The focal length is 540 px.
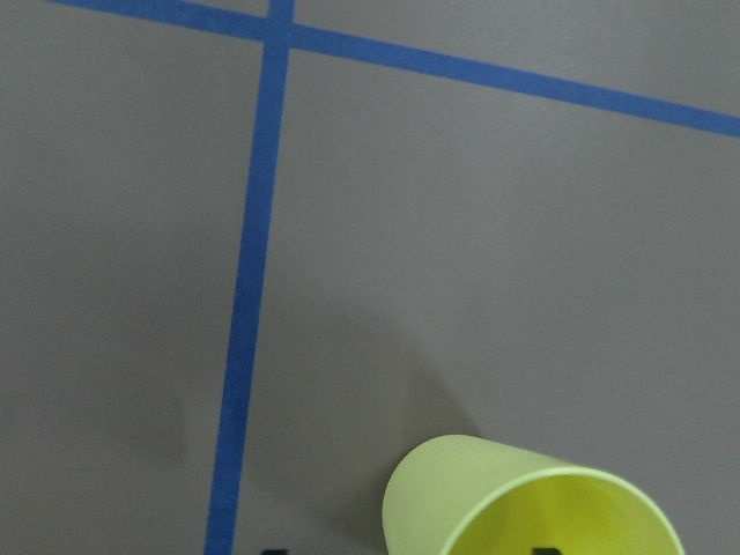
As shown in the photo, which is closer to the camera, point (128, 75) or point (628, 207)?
point (128, 75)

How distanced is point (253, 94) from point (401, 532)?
0.16m

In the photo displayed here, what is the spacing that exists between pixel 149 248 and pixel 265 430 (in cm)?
7.8

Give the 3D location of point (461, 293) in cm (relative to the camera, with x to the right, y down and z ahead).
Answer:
(3.6, 0.5, 21.4)

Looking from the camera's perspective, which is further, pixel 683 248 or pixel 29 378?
pixel 683 248

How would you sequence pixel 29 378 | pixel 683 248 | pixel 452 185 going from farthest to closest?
pixel 683 248
pixel 452 185
pixel 29 378

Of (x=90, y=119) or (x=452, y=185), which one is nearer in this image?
(x=90, y=119)

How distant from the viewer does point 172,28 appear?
196 mm

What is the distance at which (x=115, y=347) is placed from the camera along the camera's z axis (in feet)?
0.61

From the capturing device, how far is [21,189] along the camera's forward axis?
0.18 metres

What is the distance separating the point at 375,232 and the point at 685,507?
0.583ft

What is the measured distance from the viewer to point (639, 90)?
0.23m

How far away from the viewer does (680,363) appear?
0.23 meters

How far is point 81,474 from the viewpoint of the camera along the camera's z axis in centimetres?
18.4

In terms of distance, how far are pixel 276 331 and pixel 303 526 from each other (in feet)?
0.24

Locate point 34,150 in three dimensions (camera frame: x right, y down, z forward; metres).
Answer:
(-0.116, -0.045, 0.185)

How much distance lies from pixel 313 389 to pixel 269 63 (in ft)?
0.41

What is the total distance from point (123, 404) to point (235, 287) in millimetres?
55

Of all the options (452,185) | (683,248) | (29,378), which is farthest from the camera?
(683,248)

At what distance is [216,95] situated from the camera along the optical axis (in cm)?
19.8

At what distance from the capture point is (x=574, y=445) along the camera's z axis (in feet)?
0.72

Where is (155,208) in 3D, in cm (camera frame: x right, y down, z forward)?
(-7.7, -2.6, 19.2)

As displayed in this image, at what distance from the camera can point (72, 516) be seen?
183 millimetres
